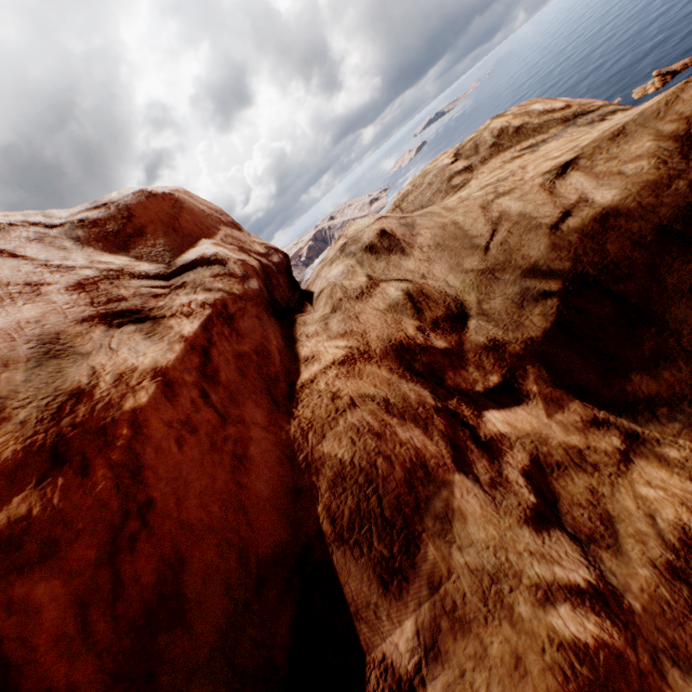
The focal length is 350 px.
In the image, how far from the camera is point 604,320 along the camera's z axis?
4.36m

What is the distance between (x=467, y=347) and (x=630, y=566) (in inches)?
113

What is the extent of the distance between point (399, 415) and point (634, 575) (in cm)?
238

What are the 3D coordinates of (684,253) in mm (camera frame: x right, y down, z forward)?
(4007, -1093, 4090)

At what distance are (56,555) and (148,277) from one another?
355cm

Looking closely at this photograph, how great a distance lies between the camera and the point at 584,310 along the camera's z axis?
14.7ft

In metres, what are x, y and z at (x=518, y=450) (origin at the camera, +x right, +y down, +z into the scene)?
(1.94, 1.17, 3.89)

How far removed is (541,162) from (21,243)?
8066 millimetres

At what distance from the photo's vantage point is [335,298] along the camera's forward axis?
232 inches

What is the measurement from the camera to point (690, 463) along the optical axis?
12.0ft

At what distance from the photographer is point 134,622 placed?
2381 mm

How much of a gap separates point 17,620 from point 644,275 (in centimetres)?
642

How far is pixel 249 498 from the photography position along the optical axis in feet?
10.4

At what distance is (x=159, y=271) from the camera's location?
4.95m

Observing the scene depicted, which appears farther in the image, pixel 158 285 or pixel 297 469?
pixel 158 285

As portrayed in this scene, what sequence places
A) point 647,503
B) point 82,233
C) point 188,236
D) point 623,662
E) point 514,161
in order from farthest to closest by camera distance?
point 514,161 → point 188,236 → point 82,233 → point 647,503 → point 623,662

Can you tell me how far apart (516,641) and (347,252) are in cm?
678

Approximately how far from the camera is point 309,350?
475cm

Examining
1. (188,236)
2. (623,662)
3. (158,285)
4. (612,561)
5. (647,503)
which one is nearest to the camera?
(623,662)

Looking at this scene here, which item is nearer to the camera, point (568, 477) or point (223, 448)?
point (223, 448)

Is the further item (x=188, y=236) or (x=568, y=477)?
(x=188, y=236)

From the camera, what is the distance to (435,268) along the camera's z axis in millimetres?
6375

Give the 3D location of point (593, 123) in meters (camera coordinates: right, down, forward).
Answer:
(5.02, -4.52, 7.04)
